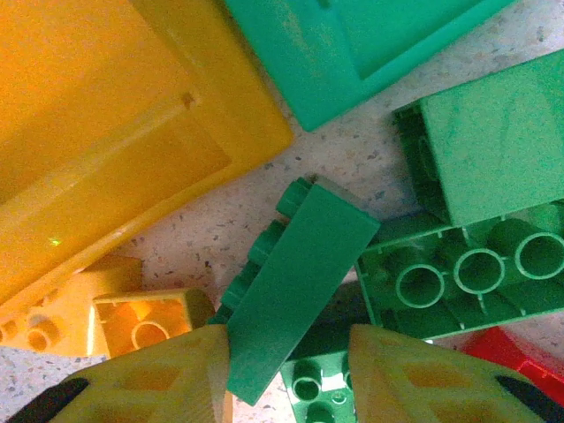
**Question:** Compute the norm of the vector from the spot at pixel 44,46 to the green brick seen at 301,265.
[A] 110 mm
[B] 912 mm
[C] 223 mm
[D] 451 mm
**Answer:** A

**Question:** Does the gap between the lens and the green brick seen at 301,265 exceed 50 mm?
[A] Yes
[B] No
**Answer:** A

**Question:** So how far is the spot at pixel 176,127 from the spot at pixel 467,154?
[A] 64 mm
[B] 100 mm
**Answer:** A

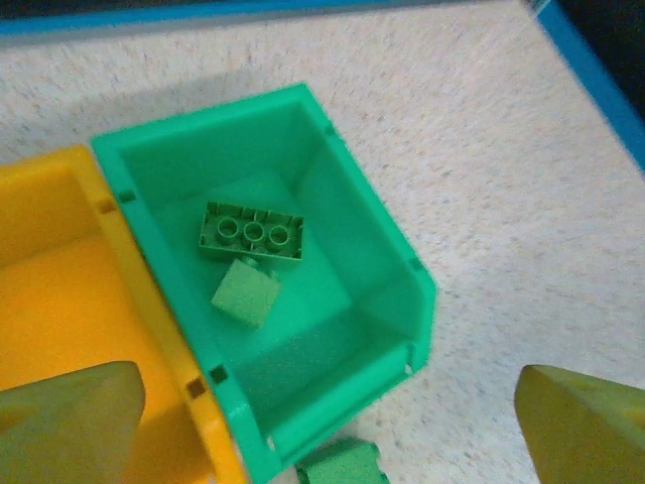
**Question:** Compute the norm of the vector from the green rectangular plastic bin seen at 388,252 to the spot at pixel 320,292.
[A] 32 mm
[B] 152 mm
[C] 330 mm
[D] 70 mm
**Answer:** D

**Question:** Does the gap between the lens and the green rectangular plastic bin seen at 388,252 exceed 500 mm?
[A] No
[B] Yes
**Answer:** A

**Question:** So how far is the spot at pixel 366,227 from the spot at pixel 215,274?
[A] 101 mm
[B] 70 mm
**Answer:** A

